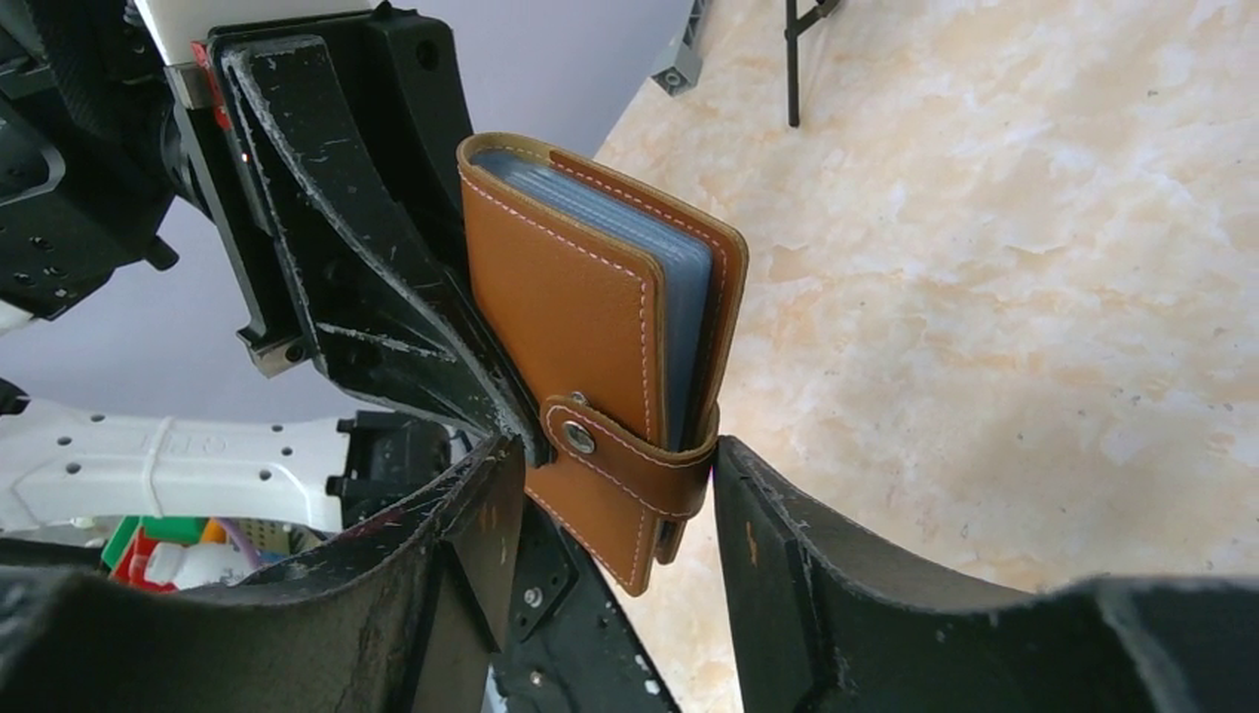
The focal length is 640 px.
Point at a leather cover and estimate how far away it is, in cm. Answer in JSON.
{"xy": [566, 282], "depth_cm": 13.2}
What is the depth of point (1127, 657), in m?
0.03
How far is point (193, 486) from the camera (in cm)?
39.2
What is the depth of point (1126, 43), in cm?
32.2
